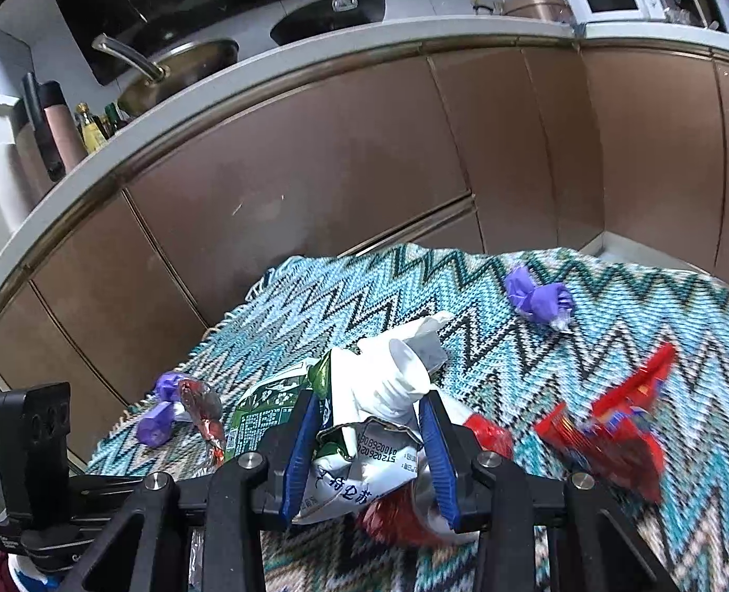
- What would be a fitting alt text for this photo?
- A black gripper with blue pads picks up crumpled packaging from a zigzag-patterned cloth in a kitchen.
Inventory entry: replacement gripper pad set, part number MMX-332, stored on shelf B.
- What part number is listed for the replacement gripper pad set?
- The part number listed is MMX-332.
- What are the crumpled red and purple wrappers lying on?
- A zigzag-patterned cloth
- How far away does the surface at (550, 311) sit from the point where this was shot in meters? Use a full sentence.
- The picture puts the surface at (550, 311) at a depth of 0.199 metres.
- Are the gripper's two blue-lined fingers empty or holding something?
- They are holding crumpled packaging.
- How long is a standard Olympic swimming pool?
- A standard Olympic swimming pool is 50 metres long.
